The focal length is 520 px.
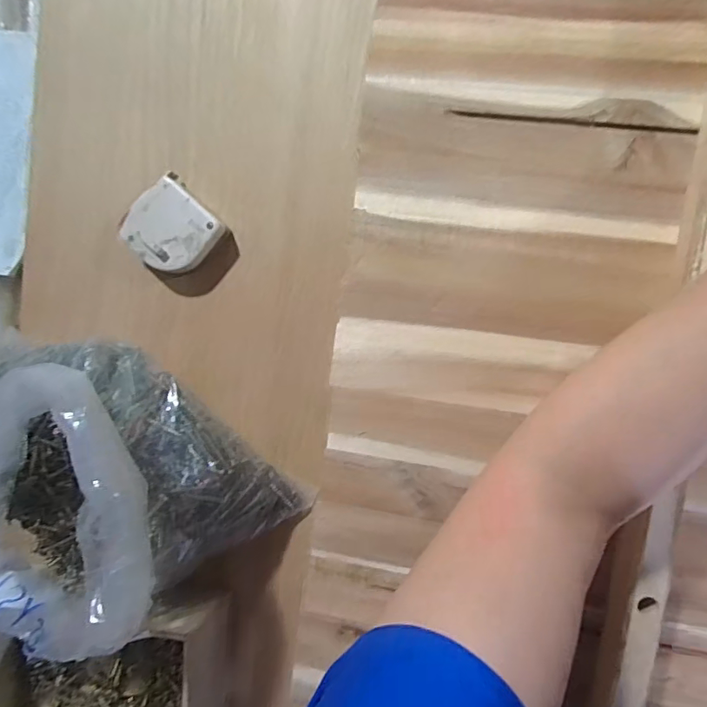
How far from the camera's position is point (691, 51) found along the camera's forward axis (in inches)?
12.96

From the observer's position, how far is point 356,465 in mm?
377

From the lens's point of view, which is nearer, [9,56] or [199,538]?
[199,538]

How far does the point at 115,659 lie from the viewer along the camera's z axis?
0.42 meters

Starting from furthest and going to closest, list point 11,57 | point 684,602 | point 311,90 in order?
1. point 11,57
2. point 311,90
3. point 684,602

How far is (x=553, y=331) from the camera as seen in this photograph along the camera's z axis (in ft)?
1.16

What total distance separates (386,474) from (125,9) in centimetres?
41.7

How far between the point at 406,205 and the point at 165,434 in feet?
0.75

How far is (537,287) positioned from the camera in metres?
0.35

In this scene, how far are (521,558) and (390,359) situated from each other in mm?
182

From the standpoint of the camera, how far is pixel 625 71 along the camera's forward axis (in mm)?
338

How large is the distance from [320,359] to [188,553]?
164 mm

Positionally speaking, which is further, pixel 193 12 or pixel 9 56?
pixel 9 56

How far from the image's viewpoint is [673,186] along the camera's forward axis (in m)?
0.33

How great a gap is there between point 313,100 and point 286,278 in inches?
5.39

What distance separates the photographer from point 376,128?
0.37m

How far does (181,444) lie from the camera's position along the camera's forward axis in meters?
0.36

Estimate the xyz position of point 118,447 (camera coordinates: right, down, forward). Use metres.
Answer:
(-0.135, 0.055, 0.305)

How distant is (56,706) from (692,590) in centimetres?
50.4

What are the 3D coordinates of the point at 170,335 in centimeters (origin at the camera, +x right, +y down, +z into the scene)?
(-14.6, -1.3, 42.7)

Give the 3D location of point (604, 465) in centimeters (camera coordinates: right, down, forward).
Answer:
(12.1, 5.5, 24.1)

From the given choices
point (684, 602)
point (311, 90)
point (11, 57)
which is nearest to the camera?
point (684, 602)
